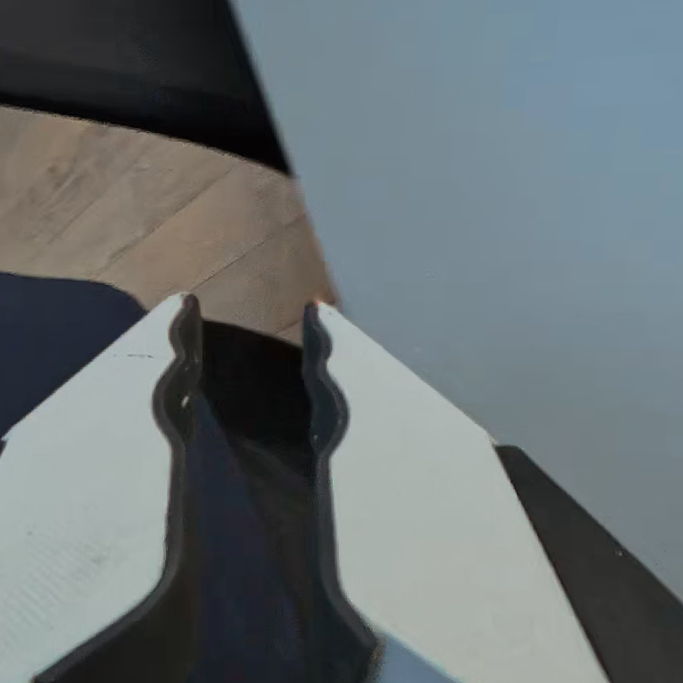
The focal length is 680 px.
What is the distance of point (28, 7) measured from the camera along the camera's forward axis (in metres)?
0.37

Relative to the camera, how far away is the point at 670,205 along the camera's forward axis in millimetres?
205

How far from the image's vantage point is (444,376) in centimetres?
24.0

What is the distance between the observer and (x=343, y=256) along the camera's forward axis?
262 millimetres

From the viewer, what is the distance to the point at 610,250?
0.21 m

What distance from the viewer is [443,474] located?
92 millimetres

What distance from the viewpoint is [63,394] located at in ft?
0.33

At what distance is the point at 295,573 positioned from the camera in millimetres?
270

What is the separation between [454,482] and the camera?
0.296 ft
